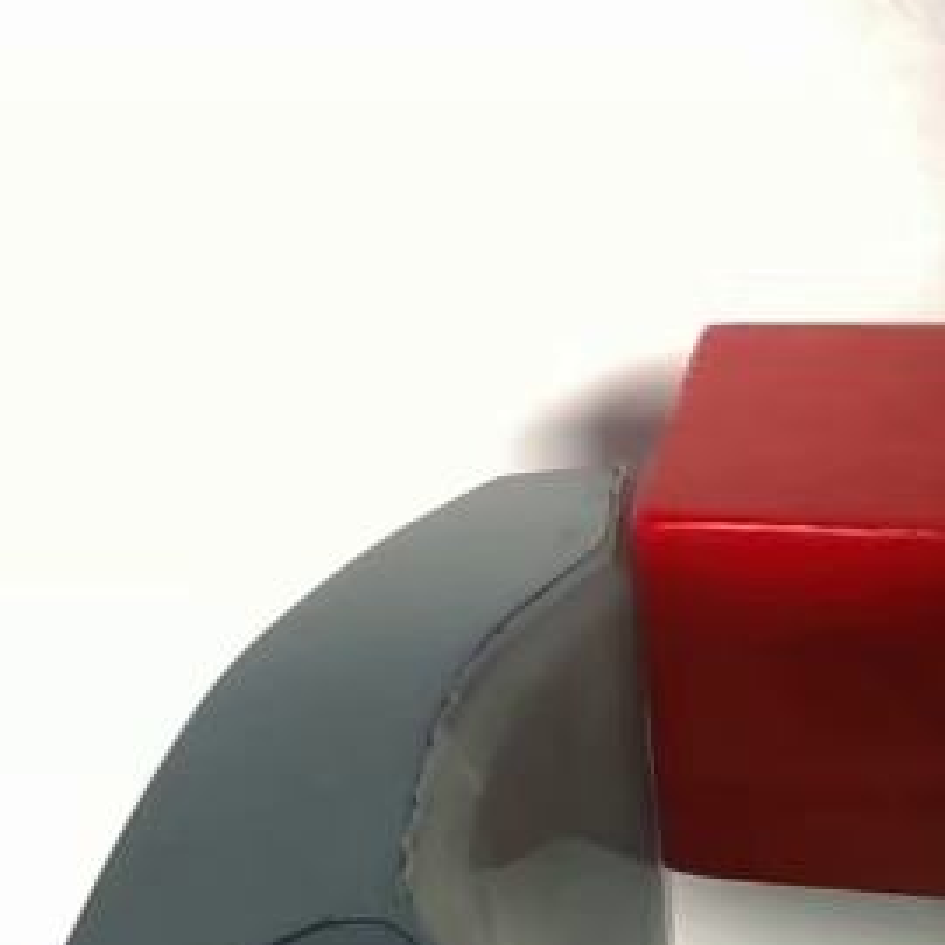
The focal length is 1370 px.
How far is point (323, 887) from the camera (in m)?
0.08
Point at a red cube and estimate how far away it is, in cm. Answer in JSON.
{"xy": [897, 537], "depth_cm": 9.9}
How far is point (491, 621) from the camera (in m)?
0.10
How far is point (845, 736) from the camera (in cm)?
10.8
